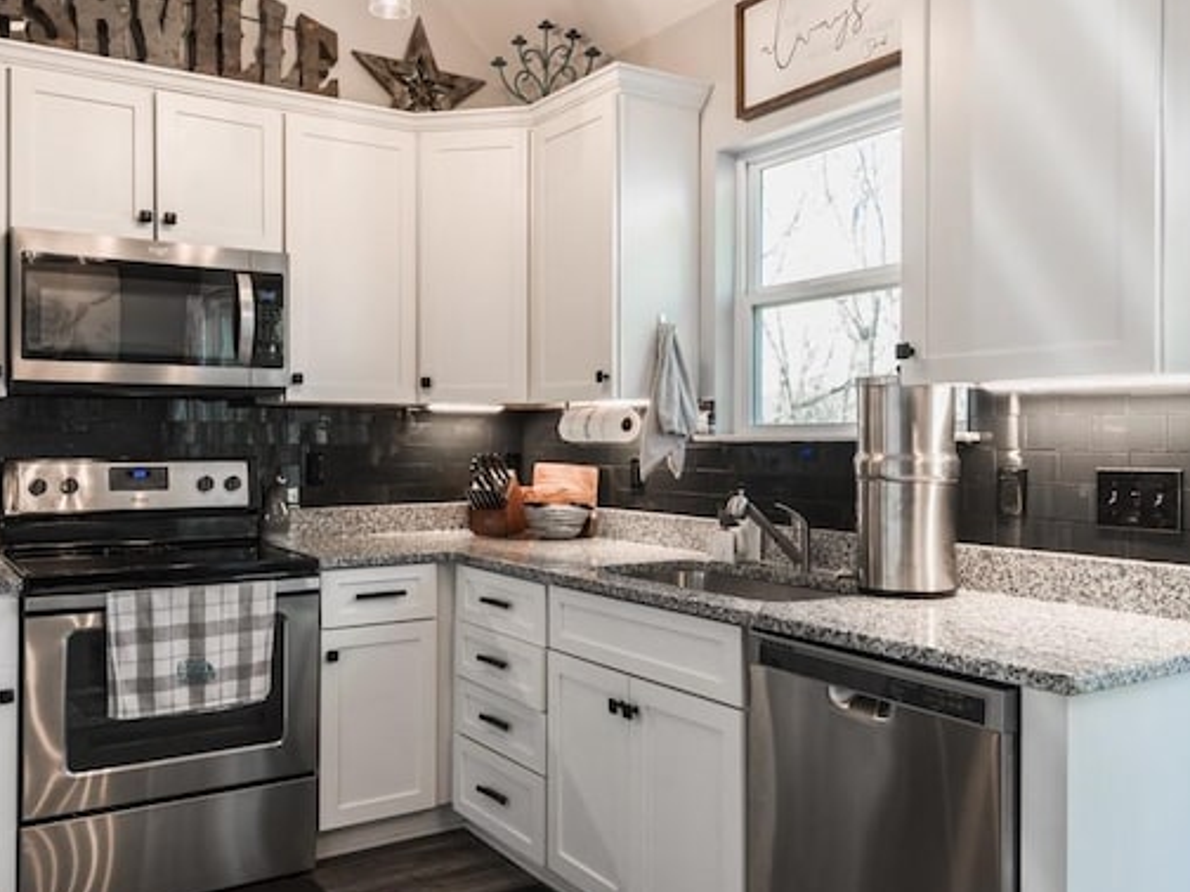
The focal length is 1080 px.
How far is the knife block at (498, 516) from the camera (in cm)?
367.4
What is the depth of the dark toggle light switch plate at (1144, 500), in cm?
211.9
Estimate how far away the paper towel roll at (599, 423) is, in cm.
343.6
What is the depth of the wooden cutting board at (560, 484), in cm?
368.8
